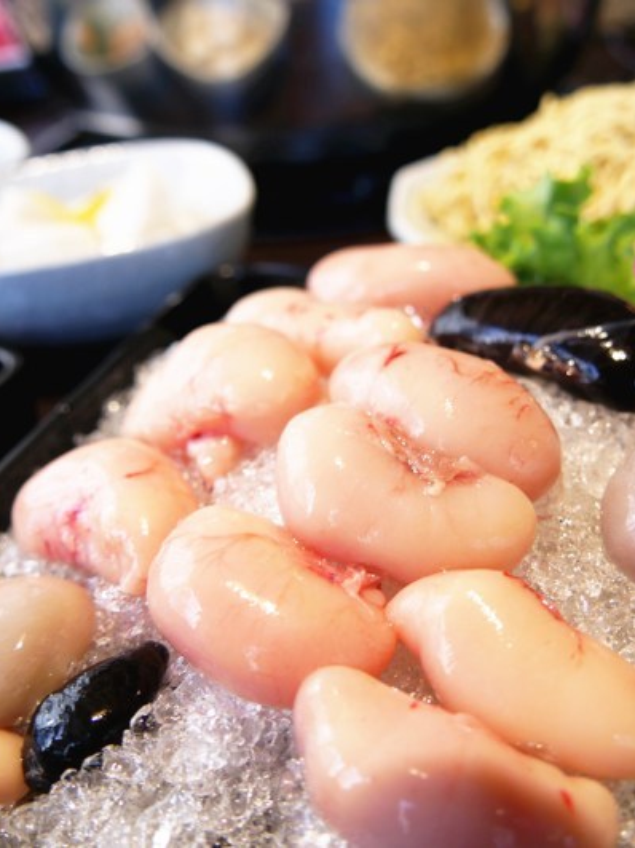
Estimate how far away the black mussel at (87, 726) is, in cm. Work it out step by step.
Endpoints: (22, 759), (169, 658)
True size: about 2.9 cm
Size in pixels = sqrt((169 - 22)^2 + (759 - 658)^2) = 178 px
Focal length: about 910 px
Depth = focal length * true size / size in pixels = 910 * 2.9 / 178 = 14.8 cm
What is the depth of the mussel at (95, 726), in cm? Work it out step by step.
Endpoints: (22, 762), (169, 661)
True size: about 2.9 cm
Size in pixels = sqrt((169 - 22)^2 + (762 - 661)^2) = 178 px
Depth = focal length * true size / size in pixels = 910 * 2.9 / 178 = 14.8 cm
